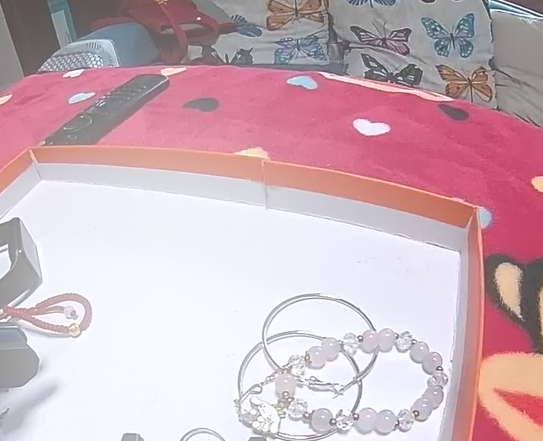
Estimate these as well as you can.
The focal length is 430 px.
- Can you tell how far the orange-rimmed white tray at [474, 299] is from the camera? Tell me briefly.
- 161 mm from the camera.
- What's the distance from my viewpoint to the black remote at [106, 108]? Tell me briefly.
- Estimated at 350 mm.
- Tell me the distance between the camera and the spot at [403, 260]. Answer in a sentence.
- The camera is 208 mm from the spot at [403, 260].
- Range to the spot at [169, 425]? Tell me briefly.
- Estimated at 140 mm.
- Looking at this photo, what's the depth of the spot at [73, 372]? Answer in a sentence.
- The spot at [73, 372] sits about 158 mm away.
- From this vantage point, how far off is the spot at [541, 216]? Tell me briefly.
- 256 mm from the camera.
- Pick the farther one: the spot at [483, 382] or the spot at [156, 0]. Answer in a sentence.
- My answer is the spot at [156, 0].
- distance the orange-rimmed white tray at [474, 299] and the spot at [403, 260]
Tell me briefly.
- About 51 mm.
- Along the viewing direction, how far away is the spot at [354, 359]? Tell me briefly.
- 162 mm, roughly.
